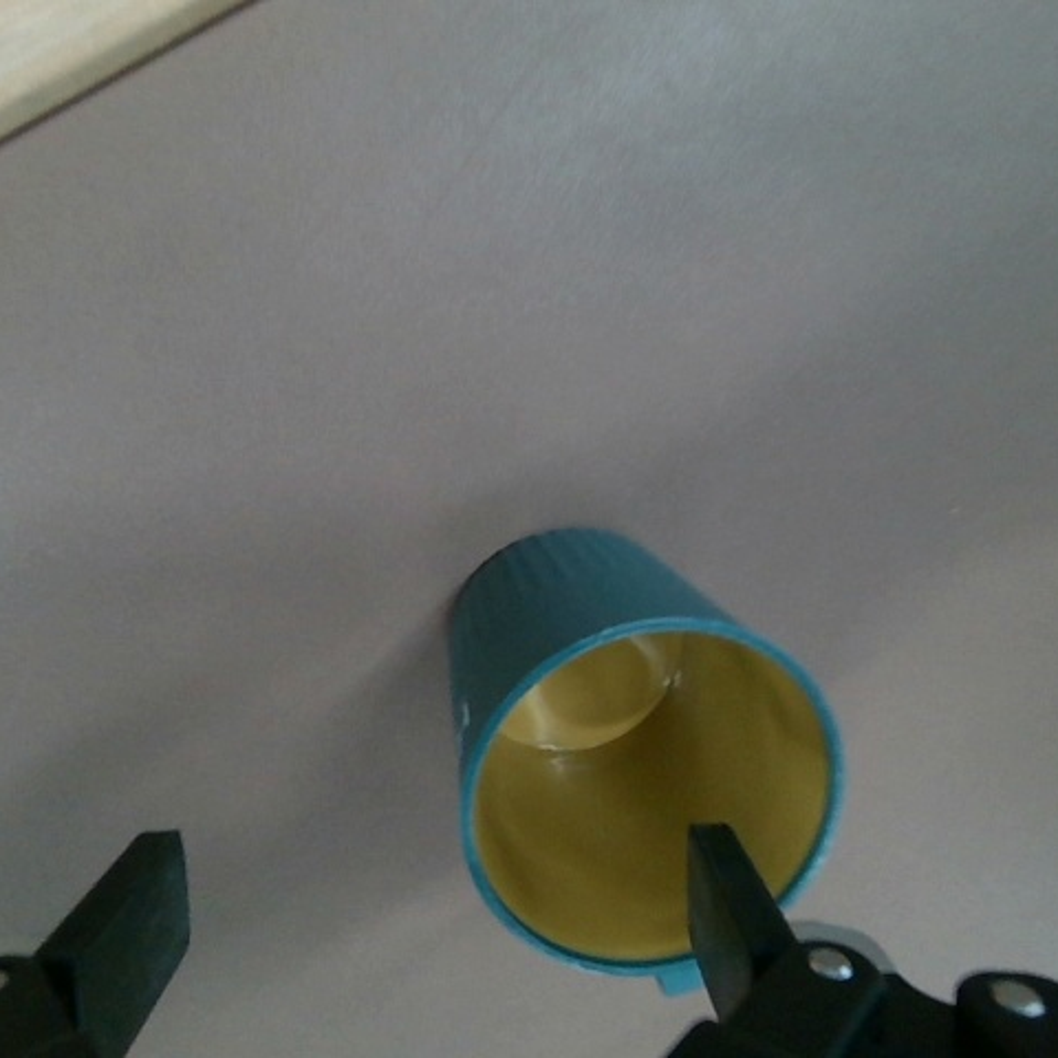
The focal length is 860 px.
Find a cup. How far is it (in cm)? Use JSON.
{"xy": [624, 715], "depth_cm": 26.3}
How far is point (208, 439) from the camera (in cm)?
23.8
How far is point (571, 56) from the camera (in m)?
0.225
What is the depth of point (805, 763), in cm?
20.6
